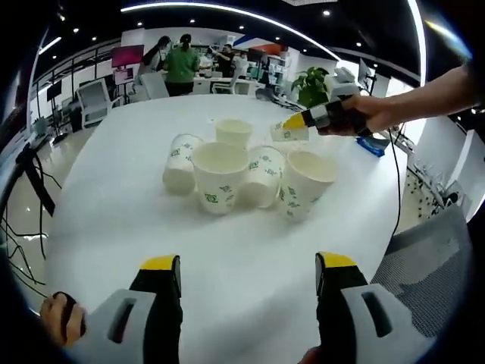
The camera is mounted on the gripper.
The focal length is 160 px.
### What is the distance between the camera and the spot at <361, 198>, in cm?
30.6 cm, roughly.

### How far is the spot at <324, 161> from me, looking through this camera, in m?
I'd say 0.215 m.

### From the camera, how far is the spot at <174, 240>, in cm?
Estimated at 18.0 cm.

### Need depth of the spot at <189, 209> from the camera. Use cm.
The depth is 22.5 cm.

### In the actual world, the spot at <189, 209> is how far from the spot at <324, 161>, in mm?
I get 213 mm.

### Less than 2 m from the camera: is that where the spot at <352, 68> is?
Nope

